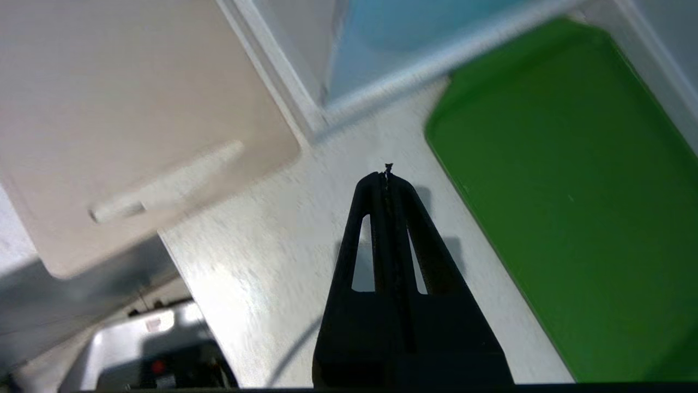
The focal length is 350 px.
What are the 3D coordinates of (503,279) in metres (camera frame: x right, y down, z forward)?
(0.158, 0.085, 0.365)

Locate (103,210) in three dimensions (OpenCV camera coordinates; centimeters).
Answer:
(-23.2, 1.2, 32.6)

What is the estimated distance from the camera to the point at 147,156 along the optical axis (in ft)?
1.11

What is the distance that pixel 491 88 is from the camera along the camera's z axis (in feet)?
1.33

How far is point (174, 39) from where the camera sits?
36.1cm

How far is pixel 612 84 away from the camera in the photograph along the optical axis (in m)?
0.43

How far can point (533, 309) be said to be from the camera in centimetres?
35.8

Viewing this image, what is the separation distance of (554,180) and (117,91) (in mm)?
469

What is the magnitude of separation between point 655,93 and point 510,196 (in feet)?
0.75

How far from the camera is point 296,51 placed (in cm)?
28.9

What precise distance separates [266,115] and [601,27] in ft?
1.39

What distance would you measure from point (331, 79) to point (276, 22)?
8.1 cm

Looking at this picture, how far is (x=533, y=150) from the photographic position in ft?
1.31

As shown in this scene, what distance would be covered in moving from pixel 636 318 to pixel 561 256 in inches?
3.88

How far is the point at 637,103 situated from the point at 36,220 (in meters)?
0.66

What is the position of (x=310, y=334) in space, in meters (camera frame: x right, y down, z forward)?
(-0.039, 0.129, 0.331)

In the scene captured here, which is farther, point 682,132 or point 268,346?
point 682,132

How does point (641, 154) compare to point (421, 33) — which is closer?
point (421, 33)

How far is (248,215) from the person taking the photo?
347mm

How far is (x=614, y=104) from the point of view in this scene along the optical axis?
0.42 metres

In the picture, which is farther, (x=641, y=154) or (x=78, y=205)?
(x=641, y=154)
